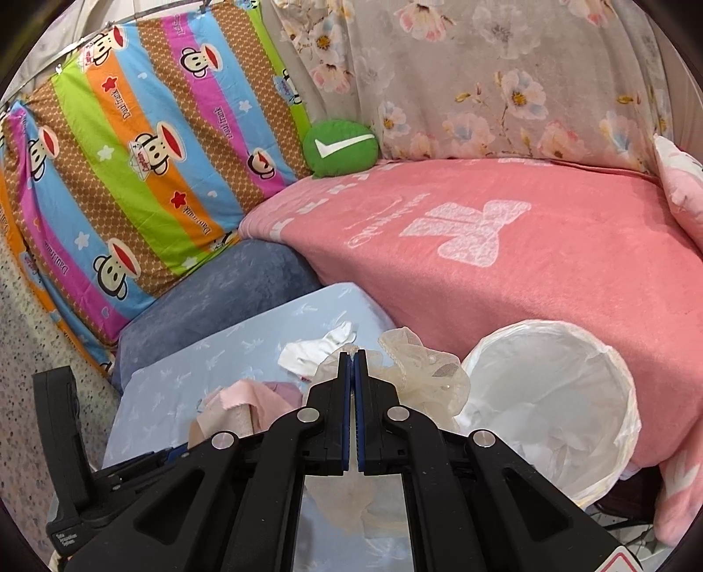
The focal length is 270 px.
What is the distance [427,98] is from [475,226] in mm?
666

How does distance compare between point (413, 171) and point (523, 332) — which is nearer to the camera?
point (523, 332)

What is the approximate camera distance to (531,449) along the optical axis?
353 millimetres

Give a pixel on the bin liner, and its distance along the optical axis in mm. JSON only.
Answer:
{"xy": [549, 387], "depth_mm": 331}

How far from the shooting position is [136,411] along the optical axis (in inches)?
16.45

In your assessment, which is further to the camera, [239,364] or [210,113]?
[210,113]

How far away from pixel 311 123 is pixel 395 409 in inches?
55.10

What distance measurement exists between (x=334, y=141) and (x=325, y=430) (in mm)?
1275

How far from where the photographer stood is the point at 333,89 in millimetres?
980

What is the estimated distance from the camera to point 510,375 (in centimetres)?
35.0

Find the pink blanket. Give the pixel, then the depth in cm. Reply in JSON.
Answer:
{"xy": [549, 282], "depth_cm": 31.5}

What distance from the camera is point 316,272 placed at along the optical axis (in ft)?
2.679

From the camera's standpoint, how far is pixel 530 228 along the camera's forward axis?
42.3 cm

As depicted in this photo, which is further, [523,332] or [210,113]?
[210,113]

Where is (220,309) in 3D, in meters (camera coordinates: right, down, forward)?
(-0.382, 0.038, 0.716)

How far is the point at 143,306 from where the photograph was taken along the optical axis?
32.65 inches

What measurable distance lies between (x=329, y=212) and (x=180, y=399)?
2.055 ft

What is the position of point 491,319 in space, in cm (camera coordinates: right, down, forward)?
(20.6, 3.6, 37.2)

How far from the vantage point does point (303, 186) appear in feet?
3.744
